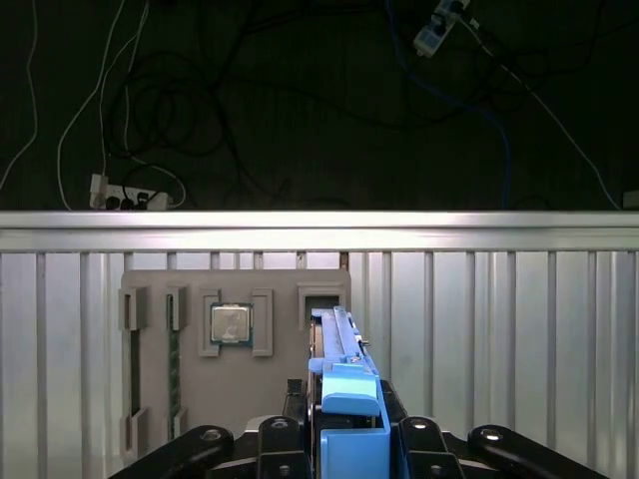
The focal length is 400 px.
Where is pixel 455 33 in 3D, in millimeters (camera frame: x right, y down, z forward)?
(421, -653, 1208)

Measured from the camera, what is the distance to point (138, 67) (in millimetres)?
1196

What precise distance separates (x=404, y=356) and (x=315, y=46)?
3.598 ft

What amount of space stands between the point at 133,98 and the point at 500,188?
1.168m

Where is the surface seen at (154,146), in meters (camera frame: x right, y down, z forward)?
(-0.504, -0.301, 1.198)

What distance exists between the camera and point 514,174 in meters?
1.228

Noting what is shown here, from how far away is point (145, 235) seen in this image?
0.363m

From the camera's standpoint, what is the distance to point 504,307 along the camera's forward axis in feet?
1.234

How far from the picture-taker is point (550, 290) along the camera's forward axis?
378mm

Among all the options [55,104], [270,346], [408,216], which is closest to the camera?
[270,346]

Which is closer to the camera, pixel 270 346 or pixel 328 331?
pixel 328 331

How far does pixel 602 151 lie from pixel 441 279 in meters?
1.207

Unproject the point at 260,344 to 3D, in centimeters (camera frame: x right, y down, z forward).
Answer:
(-5.2, 8.8, 34.8)

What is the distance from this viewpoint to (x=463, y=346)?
375 mm

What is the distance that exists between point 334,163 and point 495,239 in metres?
0.878

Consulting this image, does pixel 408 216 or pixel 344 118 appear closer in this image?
pixel 408 216

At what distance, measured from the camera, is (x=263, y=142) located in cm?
120.3

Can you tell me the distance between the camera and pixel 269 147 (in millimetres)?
1203

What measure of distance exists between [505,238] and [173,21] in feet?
4.042

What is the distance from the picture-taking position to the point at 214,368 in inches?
14.01

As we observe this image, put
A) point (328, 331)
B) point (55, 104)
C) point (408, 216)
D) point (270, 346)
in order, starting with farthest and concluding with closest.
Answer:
point (55, 104)
point (408, 216)
point (270, 346)
point (328, 331)

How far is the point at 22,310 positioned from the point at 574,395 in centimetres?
52.9

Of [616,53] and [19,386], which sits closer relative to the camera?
[19,386]
